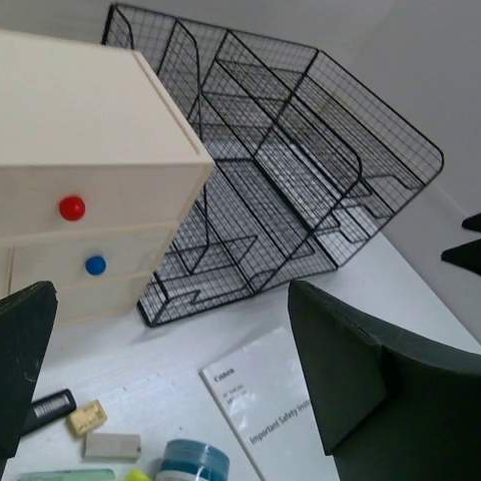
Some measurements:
<question>What is the maximum extent of the white eraser at 102,445?</question>
<answer>53 mm</answer>
<question>Does the tan eraser at 88,416 fit in 50 mm of space side to side? Return a boolean.</question>
<answer>True</answer>
<question>What would a ruler say the tan eraser at 88,416 is, lengthwise?</question>
<answer>33 mm</answer>
